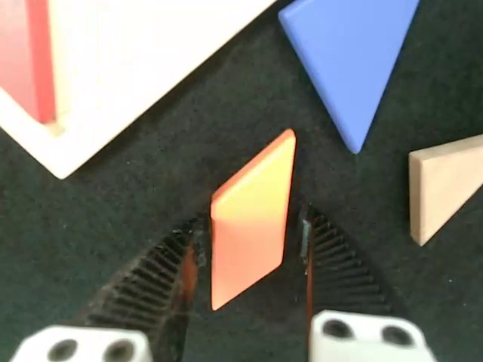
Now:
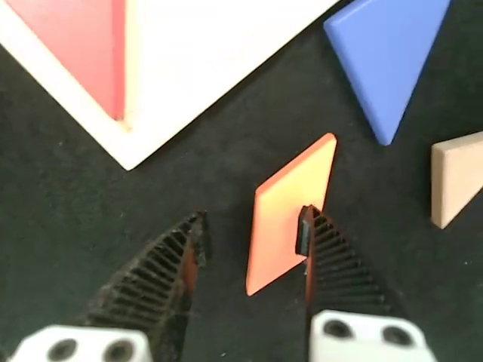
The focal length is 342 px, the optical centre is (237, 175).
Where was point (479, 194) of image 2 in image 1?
[463, 209]
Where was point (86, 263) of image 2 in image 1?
[31, 276]
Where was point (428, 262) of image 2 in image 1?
[407, 281]
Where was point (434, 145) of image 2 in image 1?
[411, 154]
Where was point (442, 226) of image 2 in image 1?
[422, 243]
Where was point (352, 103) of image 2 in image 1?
[315, 106]
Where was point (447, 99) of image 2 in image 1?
[426, 102]
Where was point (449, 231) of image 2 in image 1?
[431, 247]
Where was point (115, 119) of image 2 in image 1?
[42, 123]
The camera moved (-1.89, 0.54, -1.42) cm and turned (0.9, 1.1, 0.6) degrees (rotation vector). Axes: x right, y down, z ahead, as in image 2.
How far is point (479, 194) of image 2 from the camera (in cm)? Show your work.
In image 1: (463, 209)
Lens distortion: small
Corrected for the turn = (463, 209) rotated by (-0.9, -1.1, -0.6) degrees = (454, 212)
Parallax in x = 454 − 479 = -25 px
Pixels from centre = 454 − 237 = 217 px
Depth = (focal length × move right − pixels from centre × move ahead) ÷ parallax = (342 × (-1.89) − 217 × (-1.42)) ÷ (-25) = (-646.38 − (-308.14)) ÷ (-25) = -338.24 ÷ (-25) = 13.5 cm
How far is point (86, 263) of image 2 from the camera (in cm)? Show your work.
In image 1: (31, 276)
Lens distortion: small
Corrected for the turn = (31, 276) rotated by (-0.9, -1.1, -0.6) degrees = (22, 285)
Parallax in x = 22 − 86 = -64 px
Pixels from centre = 22 − 237 = -215 px
Depth = (focal length × move right − pixels from centre × move ahead) ÷ parallax = (342 × (-1.89) − (-215) × (-1.42)) ÷ (-64) = (-646.38 − 305.3) ÷ (-64) = -951.68 ÷ (-64) = 14.9 cm
